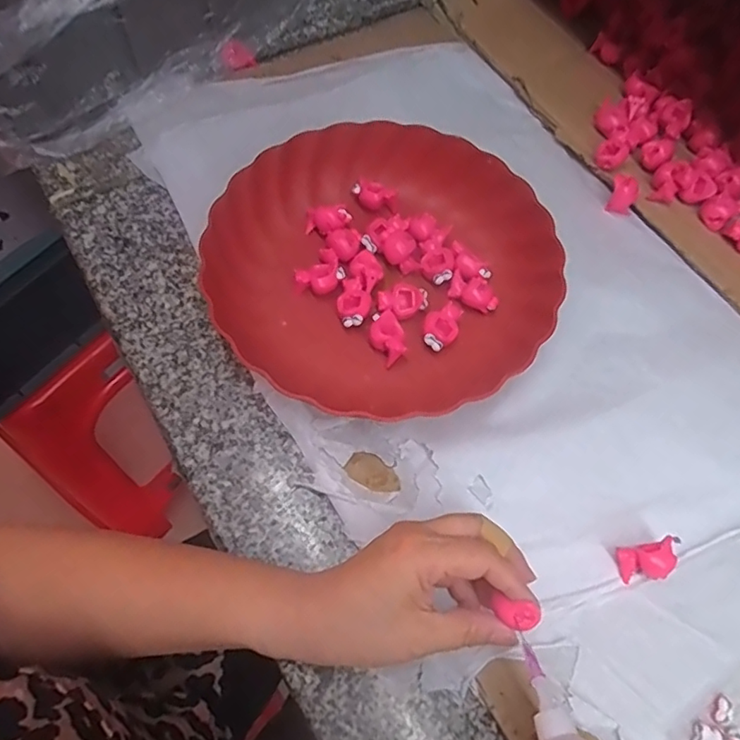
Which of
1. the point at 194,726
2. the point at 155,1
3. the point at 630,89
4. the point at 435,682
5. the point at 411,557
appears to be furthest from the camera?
the point at 630,89

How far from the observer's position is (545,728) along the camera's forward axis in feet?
0.834

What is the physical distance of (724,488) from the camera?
36.0 cm

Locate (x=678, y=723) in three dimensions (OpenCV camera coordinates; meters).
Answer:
(0.172, 0.197, 0.310)

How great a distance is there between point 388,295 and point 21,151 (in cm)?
33.1

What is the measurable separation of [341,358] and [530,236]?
16.7cm

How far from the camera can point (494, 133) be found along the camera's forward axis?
0.497m

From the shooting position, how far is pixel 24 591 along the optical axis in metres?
0.292

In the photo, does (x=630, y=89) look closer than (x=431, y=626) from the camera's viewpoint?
No

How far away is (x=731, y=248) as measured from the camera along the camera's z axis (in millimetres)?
447

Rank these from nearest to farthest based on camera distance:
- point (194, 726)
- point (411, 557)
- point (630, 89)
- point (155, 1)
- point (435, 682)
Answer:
1. point (411, 557)
2. point (435, 682)
3. point (194, 726)
4. point (155, 1)
5. point (630, 89)

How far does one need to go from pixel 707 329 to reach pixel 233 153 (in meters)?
0.408

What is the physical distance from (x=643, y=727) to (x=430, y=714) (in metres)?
0.117

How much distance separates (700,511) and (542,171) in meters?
0.294

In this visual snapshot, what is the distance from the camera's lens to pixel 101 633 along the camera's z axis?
0.303m

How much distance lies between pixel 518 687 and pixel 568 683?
2.8 centimetres

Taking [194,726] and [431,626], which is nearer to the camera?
[431,626]

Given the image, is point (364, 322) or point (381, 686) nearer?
point (381, 686)

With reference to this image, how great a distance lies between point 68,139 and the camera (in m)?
0.475

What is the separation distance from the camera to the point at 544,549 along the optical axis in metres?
0.346

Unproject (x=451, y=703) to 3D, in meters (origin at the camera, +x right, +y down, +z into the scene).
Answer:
(0.047, 0.190, 0.320)

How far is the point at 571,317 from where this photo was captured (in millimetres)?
411

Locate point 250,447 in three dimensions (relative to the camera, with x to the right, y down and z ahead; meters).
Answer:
(-0.080, 0.052, 0.379)
